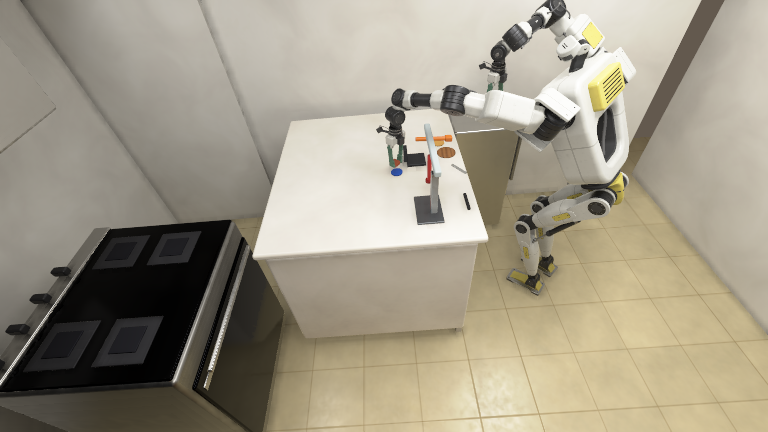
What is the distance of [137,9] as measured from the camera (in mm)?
1874

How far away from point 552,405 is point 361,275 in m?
1.220

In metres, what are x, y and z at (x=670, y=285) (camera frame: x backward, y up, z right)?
(-2.263, -0.446, 1.839)

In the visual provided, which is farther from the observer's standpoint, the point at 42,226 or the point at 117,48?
the point at 117,48

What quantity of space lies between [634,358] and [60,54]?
12.064 ft

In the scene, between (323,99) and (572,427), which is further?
(323,99)

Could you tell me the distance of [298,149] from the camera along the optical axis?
6.703ft

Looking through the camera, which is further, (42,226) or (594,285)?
(594,285)

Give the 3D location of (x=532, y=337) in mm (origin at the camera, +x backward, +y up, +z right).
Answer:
(-2092, -721, 881)

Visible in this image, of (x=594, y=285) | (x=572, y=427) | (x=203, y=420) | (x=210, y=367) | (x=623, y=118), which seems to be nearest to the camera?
(x=210, y=367)

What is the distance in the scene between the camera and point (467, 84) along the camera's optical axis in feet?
7.441

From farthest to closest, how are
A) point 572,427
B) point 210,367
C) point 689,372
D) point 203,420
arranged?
point 689,372
point 572,427
point 203,420
point 210,367

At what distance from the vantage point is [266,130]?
8.036ft

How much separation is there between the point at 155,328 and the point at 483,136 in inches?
75.34

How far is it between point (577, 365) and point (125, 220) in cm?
299.9

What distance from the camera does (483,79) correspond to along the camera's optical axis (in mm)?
2248

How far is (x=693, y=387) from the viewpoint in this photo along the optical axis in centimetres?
184.1

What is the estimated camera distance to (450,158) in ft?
6.147

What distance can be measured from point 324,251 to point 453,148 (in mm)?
931

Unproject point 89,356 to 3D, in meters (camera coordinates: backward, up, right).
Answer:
(-1.232, -0.491, -1.029)

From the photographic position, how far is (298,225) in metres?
1.607

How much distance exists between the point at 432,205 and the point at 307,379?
1.271 m

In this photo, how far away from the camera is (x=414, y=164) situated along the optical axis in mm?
1837
